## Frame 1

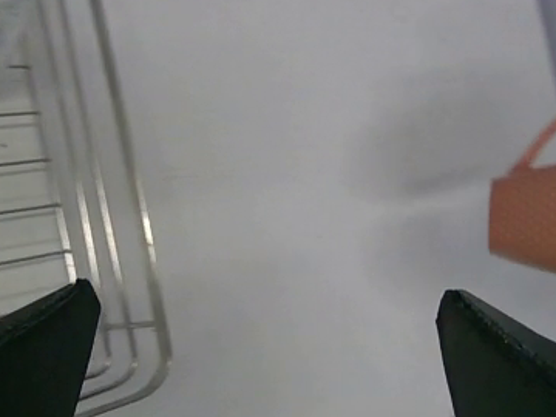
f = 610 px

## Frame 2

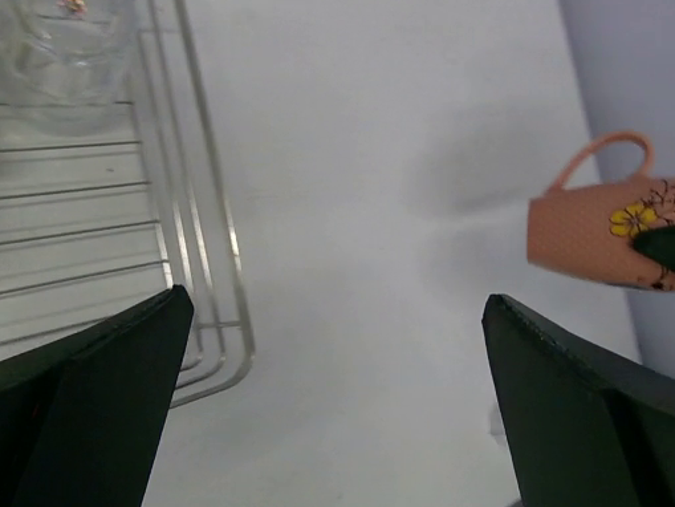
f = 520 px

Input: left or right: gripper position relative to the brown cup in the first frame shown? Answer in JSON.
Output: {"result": "left"}
